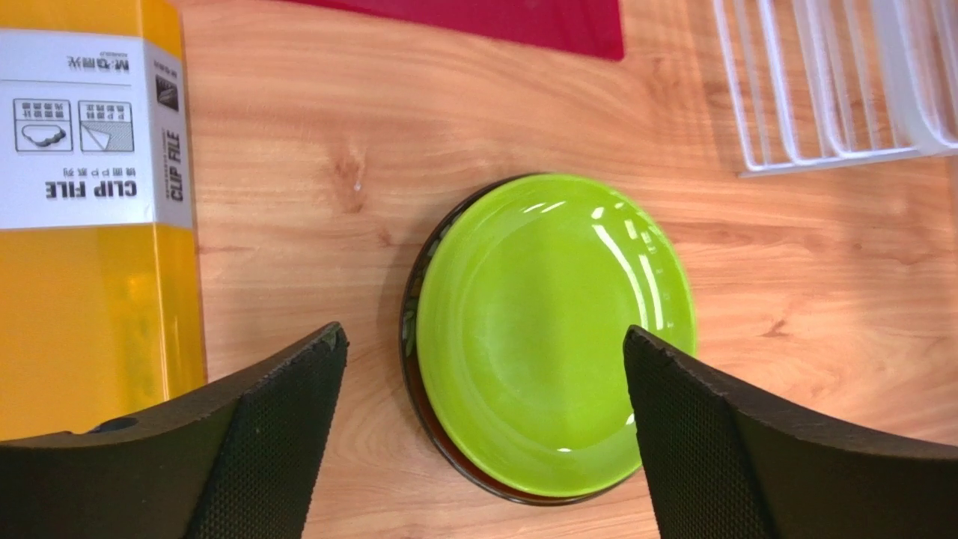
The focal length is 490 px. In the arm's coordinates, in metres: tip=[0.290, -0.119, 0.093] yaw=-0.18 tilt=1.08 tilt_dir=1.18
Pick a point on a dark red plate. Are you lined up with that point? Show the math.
Dark red plate: at (412, 348)
Spot straight below the gripper: (433, 340)
Offset right in the picture: about -0.008 m
Offset up in the picture: about -0.003 m
Picture right, in the arm's axes = (cos(yaw), sin(yaw)) = (cos(-0.18), sin(-0.18)) = (0.984, -0.179)
Picture up, in the arm's axes = (-sin(yaw), cos(yaw)) = (0.179, 0.984)
Move = offset right * picture right + offset up * picture up = -0.008 * (0.984, -0.179) + (-0.003) * (0.179, 0.984) = (-0.008, -0.002) m
Target = tip + move = (0.290, -0.119) + (-0.008, -0.002) = (0.282, -0.121) m
Length of the move = sqrt((-0.008)^2 + (-0.002)^2) = 0.008 m
Lined up (within 0.02 m)? 0.008 < 0.02, so yes
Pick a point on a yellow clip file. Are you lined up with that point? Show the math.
Yellow clip file: at (90, 224)
Spot straight below the gripper: (433, 340)
Offset right in the picture: about -0.125 m
Offset up in the picture: about 0.037 m
Picture right, in the arm's axes = (cos(yaw), sin(yaw)) = (cos(-0.18), sin(-0.18)) = (0.984, -0.179)
Picture up, in the arm's axes = (-sin(yaw), cos(yaw)) = (0.179, 0.984)
Move = offset right * picture right + offset up * picture up = -0.125 * (0.984, -0.179) + 0.037 * (0.179, 0.984) = (-0.116, 0.059) m
Target = tip + move = (0.290, -0.119) + (-0.116, 0.059) = (0.174, -0.060) m
Length of the move = sqrt((-0.116)^2 + 0.059^2) = 0.130 m
Lined up (within 0.02 m)? 0.130 >= 0.02, so no
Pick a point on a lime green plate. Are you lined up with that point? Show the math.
Lime green plate: at (551, 337)
Spot straight below the gripper: (433, 340)
Offset right in the picture: about 0.066 m
Offset up in the picture: about 0.003 m
Picture right, in the arm's axes = (cos(yaw), sin(yaw)) = (cos(-0.18), sin(-0.18)) = (0.984, -0.179)
Picture up, in the arm's axes = (-sin(yaw), cos(yaw)) = (0.179, 0.984)
Move = offset right * picture right + offset up * picture up = 0.066 * (0.984, -0.179) + 0.003 * (0.179, 0.984) = (0.065, -0.009) m
Target = tip + move = (0.290, -0.119) + (0.065, -0.009) = (0.355, -0.128) m
Length of the move = sqrt(0.065^2 + (-0.009)^2) = 0.066 m
Lined up (within 0.02 m)? 0.066 >= 0.02, so no
